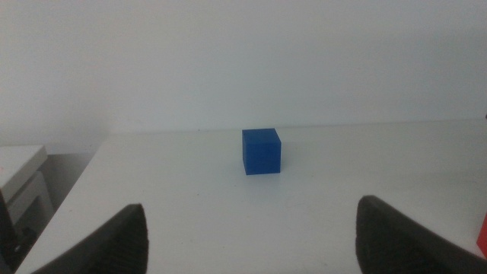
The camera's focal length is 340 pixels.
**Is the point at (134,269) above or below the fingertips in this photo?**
below

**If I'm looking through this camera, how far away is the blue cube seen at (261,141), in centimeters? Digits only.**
48.7

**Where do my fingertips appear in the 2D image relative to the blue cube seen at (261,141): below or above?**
below

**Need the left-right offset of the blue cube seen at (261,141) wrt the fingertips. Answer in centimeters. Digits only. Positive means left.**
-2.2

